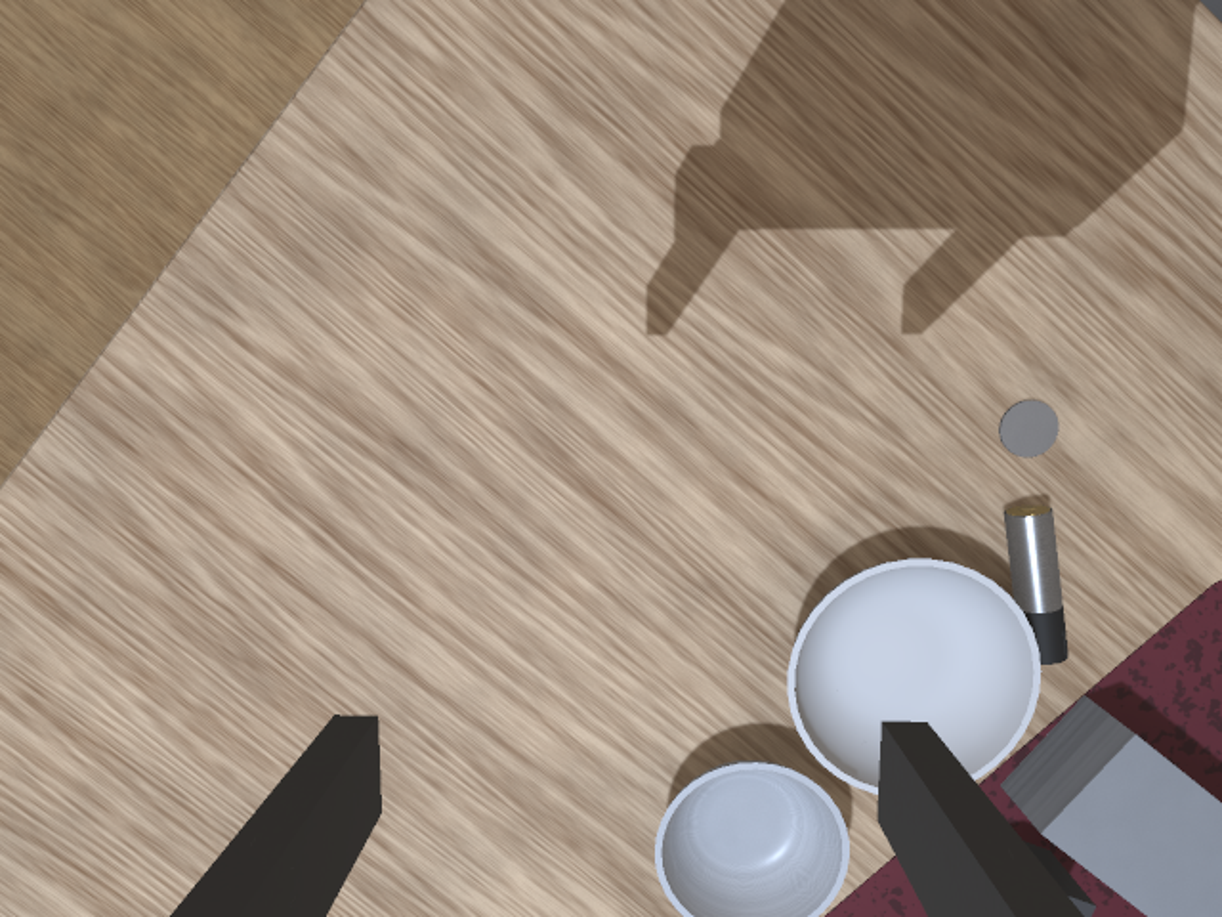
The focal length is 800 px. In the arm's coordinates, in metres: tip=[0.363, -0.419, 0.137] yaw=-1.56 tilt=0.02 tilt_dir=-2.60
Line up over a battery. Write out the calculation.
Battery: at (1037, 577)
Spot straight below the gripper: (624, 491)
Gap right in the picture ≈ 0.171 m
Gap up in the picture ≈ -0.033 m
Picture right, in the arm's axes = (cos(yaw), sin(yaw)) = (cos(-1.56), sin(-1.56)) = (0.011, -1.000)
Picture up, in the arm's axes = (-sin(yaw), cos(yaw)) = (1.000, 0.011)
Move = gap right × picture right + gap up × picture up = 0.171 × (0.011, -1.000) + (-0.033) × (1.000, 0.011) = (-0.031, -0.171) m
Target = tip + move = (0.363, -0.419) + (-0.031, -0.171) = (0.332, -0.590) m
Length of the move = √((-0.031)² + (-0.171)²) = 0.174 m
Already lined up (within 0.02 m)? 0.174 ≥ 0.02, so no
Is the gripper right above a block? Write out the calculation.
Block: at (1123, 814)
Spot straight below the gripper: (624, 491)
Gap right in the picture ≈ 0.203 m
Gap up in the picture ≈ -0.126 m
Picture right, in the arm's axes = (cos(yaw), sin(yaw)) = (cos(-1.56), sin(-1.56)) = (0.011, -1.000)
Picture up, in the arm's axes = (-sin(yaw), cos(yaw)) = (1.000, 0.011)
Move = gap right × picture right + gap up × picture up = 0.203 × (0.011, -1.000) + (-0.126) × (1.000, 0.011) = (-0.124, -0.204) m
Target = tip + move = (0.363, -0.419) + (-0.124, -0.204) = (0.239, -0.623) m
Length of the move = √((-0.124)² + (-0.204)²) = 0.239 m
Lined up (within 0.02 m)? 0.239 ≥ 0.02, so no
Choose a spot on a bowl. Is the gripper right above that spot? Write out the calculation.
Bowl: at (913, 667)
Spot straight below the gripper: (624, 491)
Gap right in the picture ≈ 0.127 m
Gap up in the picture ≈ -0.077 m
Picture right, in the arm's axes = (cos(yaw), sin(yaw)) = (cos(-1.56), sin(-1.56)) = (0.011, -1.000)
Picture up, in the arm's axes = (-sin(yaw), cos(yaw)) = (1.000, 0.011)
Move = gap right × picture right + gap up × picture up = 0.127 × (0.011, -1.000) + (-0.077) × (1.000, 0.011) = (-0.076, -0.128) m
Target = tip + move = (0.363, -0.419) + (-0.076, -0.128) = (0.287, -0.547) m
Length of the move = √((-0.076)² + (-0.128)²) = 0.149 m
Lined up (within 0.02 m)? 0.149 ≥ 0.02, so no
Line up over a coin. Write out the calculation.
Coin: at (1028, 428)
Spot straight below the gripper: (624, 491)
Gap right in the picture ≈ 0.170 m
Gap up in the picture ≈ 0.027 m
Picture right, in the arm's axes = (cos(yaw), sin(yaw)) = (cos(-1.56), sin(-1.56)) = (0.011, -1.000)
Picture up, in the arm's axes = (-sin(yaw), cos(yaw)) = (1.000, 0.011)
Move = gap right × picture right + gap up × picture up = 0.170 × (0.011, -1.000) + 0.027 × (1.000, 0.011) = (0.029, -0.170) m
Target = tip + move = (0.363, -0.419) + (0.029, -0.170) = (0.392, -0.589) m
Length of the move = √(0.029² + (-0.170)²) = 0.172 m
Already lined up (within 0.02 m)? 0.172 ≥ 0.02, so no
